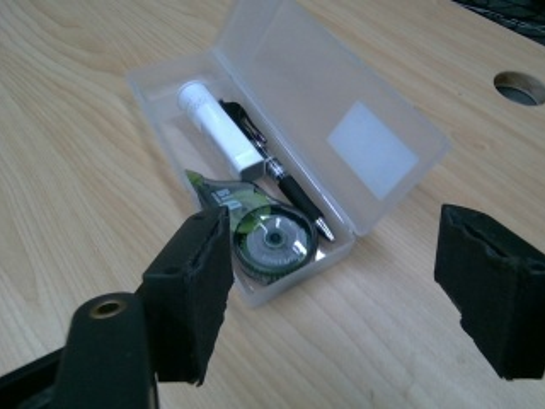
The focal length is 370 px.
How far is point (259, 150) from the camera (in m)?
0.259
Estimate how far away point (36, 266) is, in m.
0.211
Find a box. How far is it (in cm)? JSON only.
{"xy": [356, 145], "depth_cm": 22.3}
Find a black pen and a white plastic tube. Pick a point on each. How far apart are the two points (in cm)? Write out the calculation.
Black pen: pixel (288, 186), depth: about 24.2 cm
White plastic tube: pixel (198, 104), depth: about 26.6 cm
Difference in the image plane: about 8.9 cm
Depth difference = 26.6 - 24.2 = 2.4 cm
Distance = sqrt(difference in the image plane^2 + depth difference^2) = sqrt(8.9^2 + 2.4^2) = 9.2 cm
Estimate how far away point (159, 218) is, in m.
0.234
